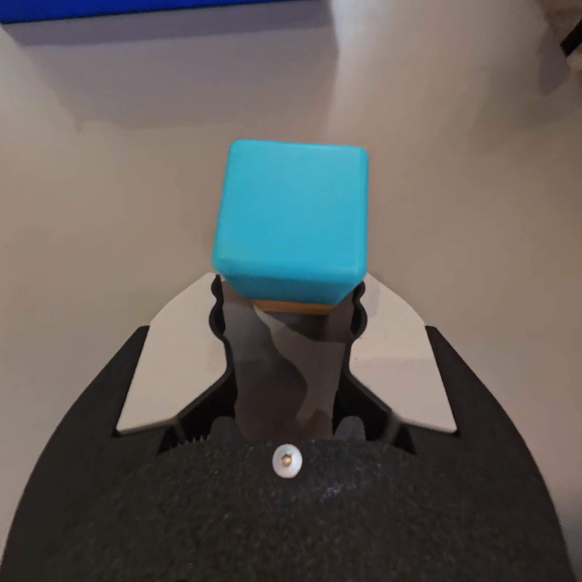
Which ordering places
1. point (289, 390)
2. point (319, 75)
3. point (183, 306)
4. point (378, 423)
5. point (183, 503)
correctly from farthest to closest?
point (319, 75) > point (289, 390) > point (183, 306) > point (378, 423) > point (183, 503)

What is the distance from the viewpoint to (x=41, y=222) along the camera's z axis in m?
0.16

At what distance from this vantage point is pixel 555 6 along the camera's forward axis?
0.22m

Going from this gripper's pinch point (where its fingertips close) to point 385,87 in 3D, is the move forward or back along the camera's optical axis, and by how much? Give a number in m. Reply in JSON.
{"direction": "forward", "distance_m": 0.036}

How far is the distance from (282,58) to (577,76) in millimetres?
218

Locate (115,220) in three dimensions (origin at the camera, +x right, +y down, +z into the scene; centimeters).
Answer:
(-11.4, -4.6, 15.9)

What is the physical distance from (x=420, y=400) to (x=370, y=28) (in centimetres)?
27.0

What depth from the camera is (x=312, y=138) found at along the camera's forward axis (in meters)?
0.17

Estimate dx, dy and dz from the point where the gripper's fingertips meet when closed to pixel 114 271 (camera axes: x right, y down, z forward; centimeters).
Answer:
(-10.8, -0.2, 0.8)

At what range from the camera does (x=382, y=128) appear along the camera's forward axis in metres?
0.17

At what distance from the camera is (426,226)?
0.15m

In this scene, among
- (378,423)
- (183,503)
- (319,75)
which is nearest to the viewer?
(183,503)

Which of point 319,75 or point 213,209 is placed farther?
point 319,75

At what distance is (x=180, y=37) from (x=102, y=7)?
0.07 m

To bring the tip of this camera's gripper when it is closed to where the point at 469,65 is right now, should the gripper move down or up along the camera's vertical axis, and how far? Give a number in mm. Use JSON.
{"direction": "up", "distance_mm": 159}

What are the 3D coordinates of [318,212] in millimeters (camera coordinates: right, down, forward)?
(8, -23, 70)

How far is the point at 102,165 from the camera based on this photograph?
0.17m

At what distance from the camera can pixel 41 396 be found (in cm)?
13.6

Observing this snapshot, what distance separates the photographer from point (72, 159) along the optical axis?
16.9cm

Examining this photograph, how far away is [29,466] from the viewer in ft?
0.42

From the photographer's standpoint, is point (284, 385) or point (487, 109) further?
point (487, 109)

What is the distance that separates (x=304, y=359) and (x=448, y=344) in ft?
0.25

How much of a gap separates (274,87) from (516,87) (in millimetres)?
176

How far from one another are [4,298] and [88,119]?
0.14 metres

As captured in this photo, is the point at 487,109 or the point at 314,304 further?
the point at 487,109

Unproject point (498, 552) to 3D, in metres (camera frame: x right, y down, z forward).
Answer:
(0.033, 0.041, 0.038)

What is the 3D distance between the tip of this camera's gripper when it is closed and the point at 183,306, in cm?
6.3
